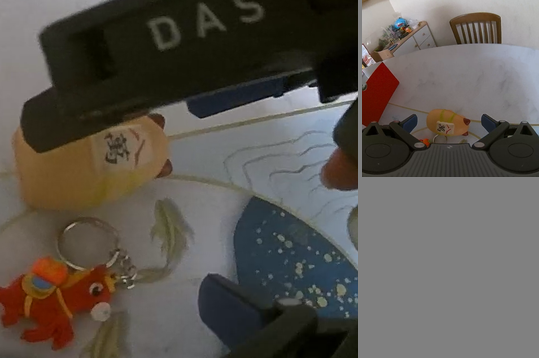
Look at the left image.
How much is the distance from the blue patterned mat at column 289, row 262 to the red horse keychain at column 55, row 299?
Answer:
roughly 12.3 cm
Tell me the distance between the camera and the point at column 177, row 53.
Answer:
roughly 7.3 cm
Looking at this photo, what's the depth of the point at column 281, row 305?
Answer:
roughly 10.5 cm
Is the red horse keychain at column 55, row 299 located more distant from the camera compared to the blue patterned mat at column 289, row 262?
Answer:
no
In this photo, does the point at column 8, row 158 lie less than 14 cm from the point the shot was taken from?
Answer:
no
